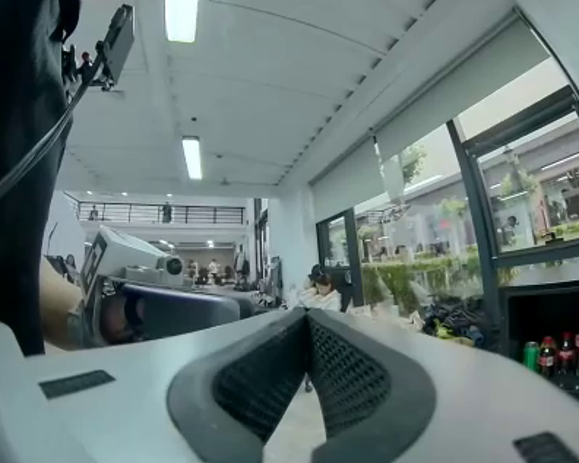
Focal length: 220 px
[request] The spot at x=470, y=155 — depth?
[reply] The camera is 1.28 m from the spot at x=470, y=155.
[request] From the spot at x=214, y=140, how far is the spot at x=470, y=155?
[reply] 2.95 m
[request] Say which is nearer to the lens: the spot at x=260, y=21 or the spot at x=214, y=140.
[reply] The spot at x=260, y=21, it seems.
